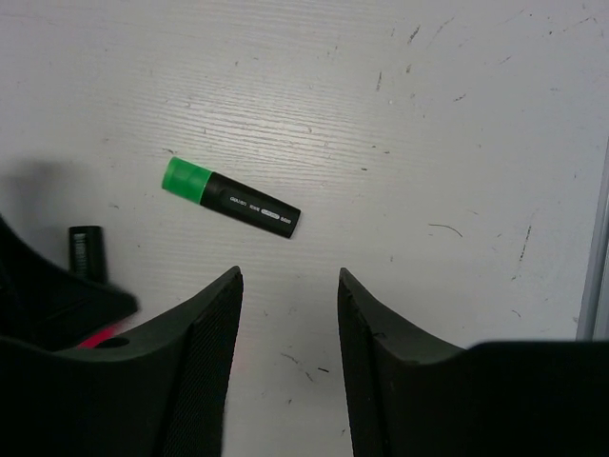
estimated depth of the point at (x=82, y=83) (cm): 28.6
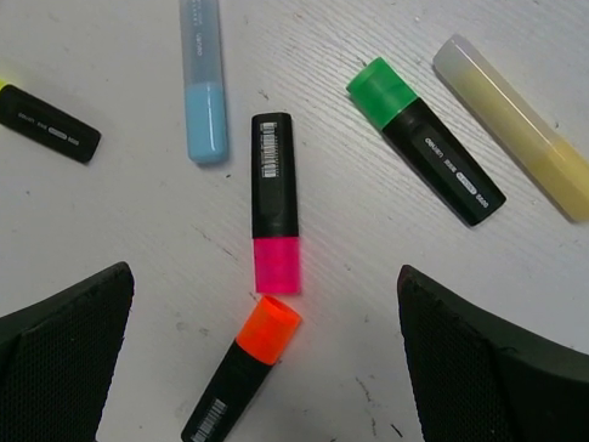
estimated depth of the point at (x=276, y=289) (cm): 27.4
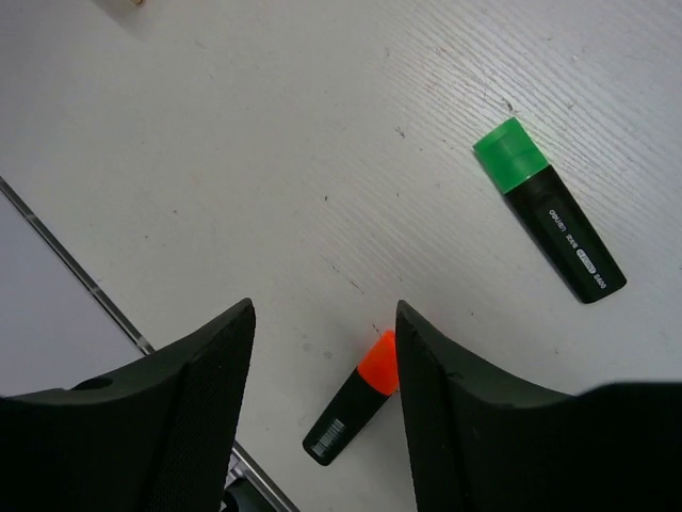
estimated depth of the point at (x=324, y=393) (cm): 28.7
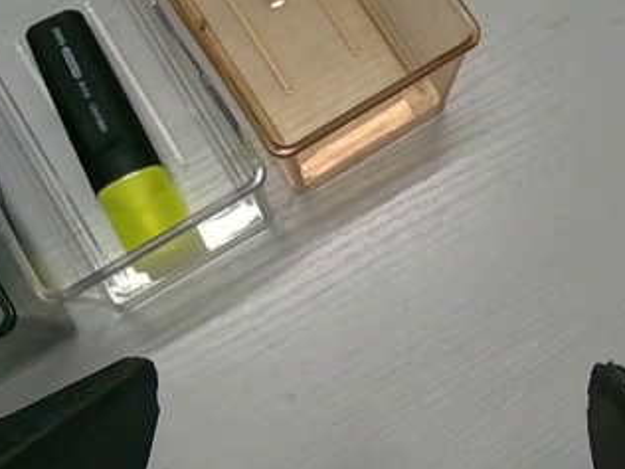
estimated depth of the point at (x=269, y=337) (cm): 30.5
